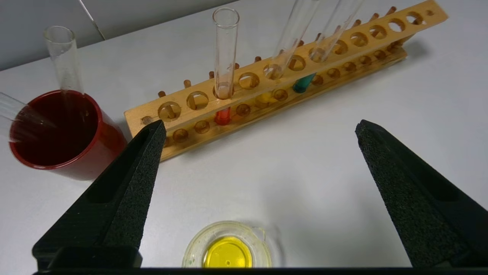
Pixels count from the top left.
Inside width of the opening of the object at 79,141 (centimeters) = 7
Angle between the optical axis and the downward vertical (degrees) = 21
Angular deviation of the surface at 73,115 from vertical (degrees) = 13
